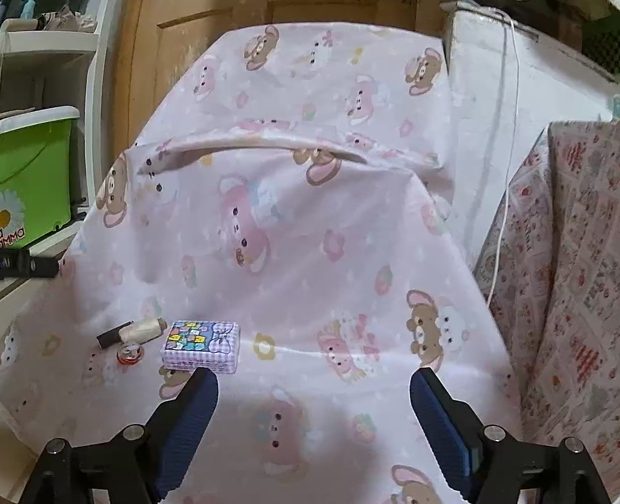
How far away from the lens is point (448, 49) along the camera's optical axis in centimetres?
34.5

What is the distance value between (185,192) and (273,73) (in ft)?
0.930

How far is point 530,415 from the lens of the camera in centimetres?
25.3

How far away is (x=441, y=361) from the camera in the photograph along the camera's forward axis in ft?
0.966

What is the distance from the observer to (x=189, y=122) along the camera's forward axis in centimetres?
44.0

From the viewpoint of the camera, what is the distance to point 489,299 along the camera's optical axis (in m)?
0.388

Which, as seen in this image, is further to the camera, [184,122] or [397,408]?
[184,122]

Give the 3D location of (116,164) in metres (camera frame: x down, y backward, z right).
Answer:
(-0.111, -0.298, -0.230)

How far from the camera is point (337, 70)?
0.407 metres

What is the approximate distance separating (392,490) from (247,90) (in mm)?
547

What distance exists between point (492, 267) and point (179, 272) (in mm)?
426

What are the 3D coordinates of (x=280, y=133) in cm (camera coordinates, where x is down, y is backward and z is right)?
(-10.7, -25.5, -2.6)

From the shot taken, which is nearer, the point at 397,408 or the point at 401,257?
the point at 397,408

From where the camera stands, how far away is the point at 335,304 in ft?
0.930

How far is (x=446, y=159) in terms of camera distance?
1.127ft

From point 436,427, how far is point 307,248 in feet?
0.658

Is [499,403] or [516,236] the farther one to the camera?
[516,236]

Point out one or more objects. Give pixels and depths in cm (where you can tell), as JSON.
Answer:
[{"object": "packet", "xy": [201, 347], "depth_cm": 25.7}, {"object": "red-print fabric", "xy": [610, 303]}]
